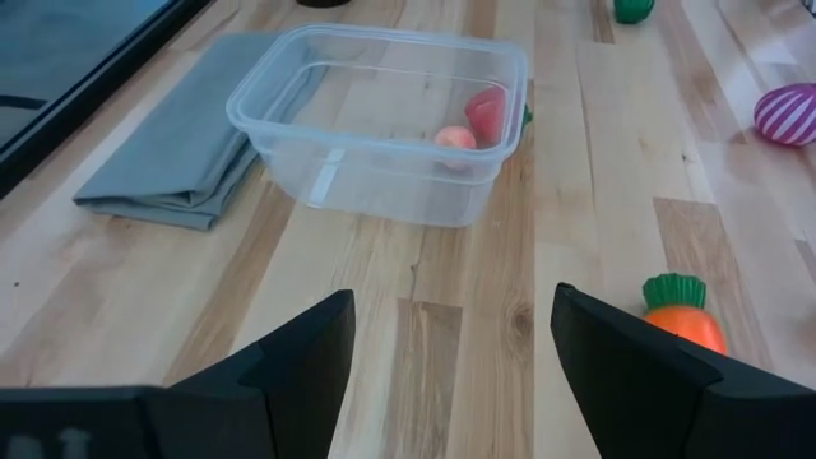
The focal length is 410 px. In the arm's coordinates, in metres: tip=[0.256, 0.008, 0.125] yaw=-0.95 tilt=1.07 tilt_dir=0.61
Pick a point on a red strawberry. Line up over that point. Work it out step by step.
Red strawberry: pixel (486, 106)
Where the gripper would land: (427, 444)
Offset right in the picture ≈ 0.047 m
Offset up in the picture ≈ 0.220 m
Picture right, in the arm's axes = (cos(yaw), sin(yaw)) = (cos(-0.95), sin(-0.95)) = (0.582, -0.813)
Picture up, in the arm's axes = (-sin(yaw), cos(yaw)) = (0.813, 0.582)
Move = offset right × picture right + offset up × picture up = 0.047 × (0.582, -0.813) + 0.220 × (0.813, 0.582) = (0.206, 0.090) m
Target = tip + move = (0.256, 0.008) + (0.206, 0.090) = (0.462, 0.098) m
Length of the move = √(0.206² + 0.090²) = 0.225 m
Lined up before moving (within 0.02 m)? 0.225 ≥ 0.02, so no
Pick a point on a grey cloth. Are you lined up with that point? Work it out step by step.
Grey cloth: pixel (168, 179)
Where the gripper would land: (427, 444)
Offset right in the picture ≈ -0.184 m
Offset up in the picture ≈ 0.166 m
Picture right, in the arm's axes = (cos(yaw), sin(yaw)) = (cos(-0.95), sin(-0.95)) = (0.582, -0.813)
Picture up, in the arm's axes = (-sin(yaw), cos(yaw)) = (0.813, 0.582)
Move = offset right × picture right + offset up × picture up = -0.184 × (0.582, -0.813) + 0.166 × (0.813, 0.582) = (0.028, 0.246) m
Target = tip + move = (0.256, 0.008) + (0.028, 0.246) = (0.284, 0.254) m
Length of the move = √(0.028² + 0.246²) = 0.248 m
Lined up (within 0.02 m)? 0.248 ≥ 0.02, so no
